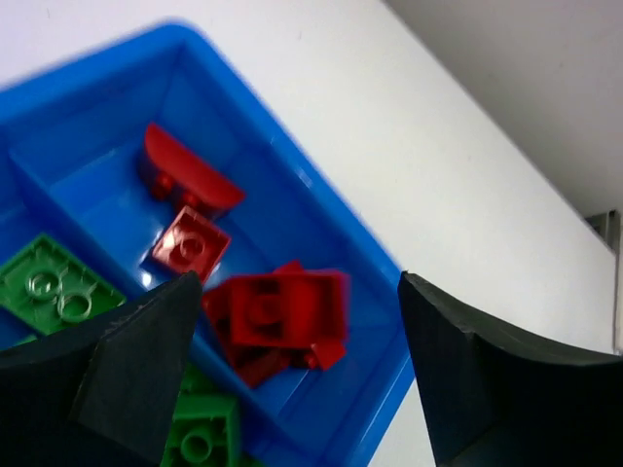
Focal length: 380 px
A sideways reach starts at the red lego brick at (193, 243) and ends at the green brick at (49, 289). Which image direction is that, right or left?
left
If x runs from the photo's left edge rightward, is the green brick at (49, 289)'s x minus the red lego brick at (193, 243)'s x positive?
no
